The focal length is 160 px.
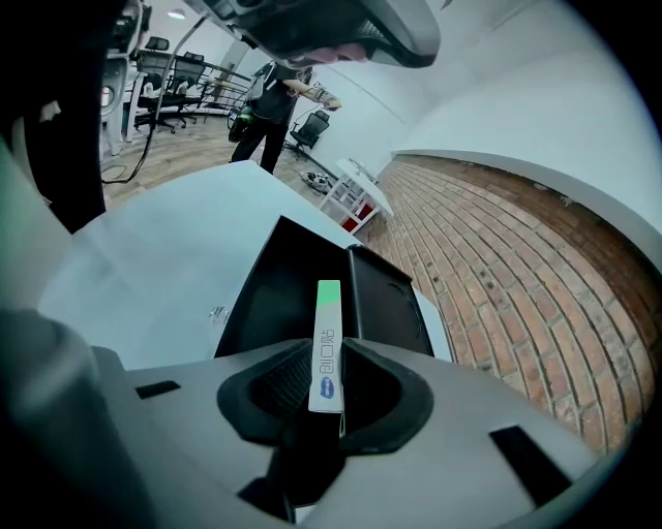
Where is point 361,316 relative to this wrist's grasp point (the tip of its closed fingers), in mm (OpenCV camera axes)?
(36, -3, 34)

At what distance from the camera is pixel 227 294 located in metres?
0.134

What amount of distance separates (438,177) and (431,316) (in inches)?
47.17

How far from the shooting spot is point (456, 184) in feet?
2.624

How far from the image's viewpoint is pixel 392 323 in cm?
16.0

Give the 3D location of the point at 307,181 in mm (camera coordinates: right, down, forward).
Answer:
(-379, -1337, 2377)

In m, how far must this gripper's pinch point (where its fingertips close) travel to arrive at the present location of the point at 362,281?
0.087

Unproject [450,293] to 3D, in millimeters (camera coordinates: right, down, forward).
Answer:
(468, 122, 521)

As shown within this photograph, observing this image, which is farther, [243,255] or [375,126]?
[375,126]

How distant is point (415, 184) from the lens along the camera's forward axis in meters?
1.318

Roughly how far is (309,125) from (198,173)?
12.895ft

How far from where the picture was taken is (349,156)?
10.388 ft

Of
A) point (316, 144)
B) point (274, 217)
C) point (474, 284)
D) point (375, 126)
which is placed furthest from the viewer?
point (316, 144)

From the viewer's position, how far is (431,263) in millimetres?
688

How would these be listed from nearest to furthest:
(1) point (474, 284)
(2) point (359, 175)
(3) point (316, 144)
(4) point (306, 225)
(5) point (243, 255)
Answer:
(5) point (243, 255), (4) point (306, 225), (1) point (474, 284), (2) point (359, 175), (3) point (316, 144)

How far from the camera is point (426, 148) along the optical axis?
1216 mm

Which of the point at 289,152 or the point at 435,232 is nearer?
the point at 435,232

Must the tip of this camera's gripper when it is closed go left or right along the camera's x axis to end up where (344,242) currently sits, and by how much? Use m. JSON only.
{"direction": "right", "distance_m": 0.039}

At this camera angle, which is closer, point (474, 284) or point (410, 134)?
point (474, 284)

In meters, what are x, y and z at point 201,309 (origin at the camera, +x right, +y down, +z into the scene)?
(-0.113, 0.041, 0.111)

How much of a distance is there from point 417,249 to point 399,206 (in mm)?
694

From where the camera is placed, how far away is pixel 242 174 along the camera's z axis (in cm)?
26.4

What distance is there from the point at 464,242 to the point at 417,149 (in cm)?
157.3

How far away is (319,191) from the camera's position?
2.496 metres

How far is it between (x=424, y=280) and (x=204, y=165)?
217.7cm

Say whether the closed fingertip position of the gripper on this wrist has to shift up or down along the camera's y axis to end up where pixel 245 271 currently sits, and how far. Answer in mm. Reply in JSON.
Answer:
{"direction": "up", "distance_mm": 44}

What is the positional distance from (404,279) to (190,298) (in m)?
0.275
